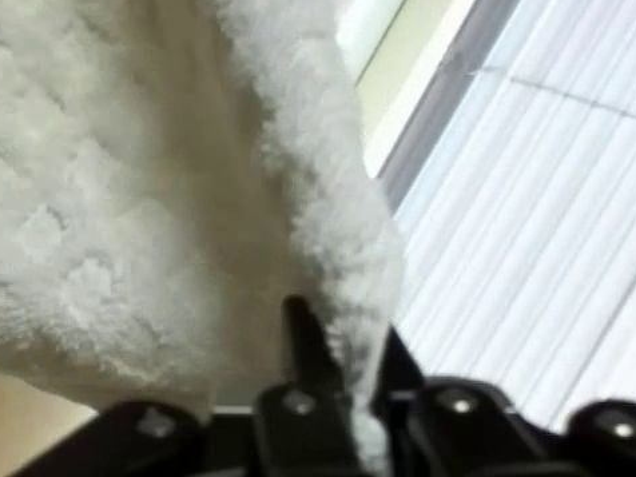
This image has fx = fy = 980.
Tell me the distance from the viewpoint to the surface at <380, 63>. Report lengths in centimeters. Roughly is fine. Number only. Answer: 81
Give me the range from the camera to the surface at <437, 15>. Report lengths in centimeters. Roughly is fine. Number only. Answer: 80
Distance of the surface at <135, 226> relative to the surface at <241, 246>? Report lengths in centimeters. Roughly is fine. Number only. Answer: 2
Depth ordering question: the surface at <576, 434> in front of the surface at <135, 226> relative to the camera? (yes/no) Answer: yes
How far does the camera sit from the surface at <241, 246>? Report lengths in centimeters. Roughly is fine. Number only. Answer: 17
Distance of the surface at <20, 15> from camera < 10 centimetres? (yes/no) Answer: no
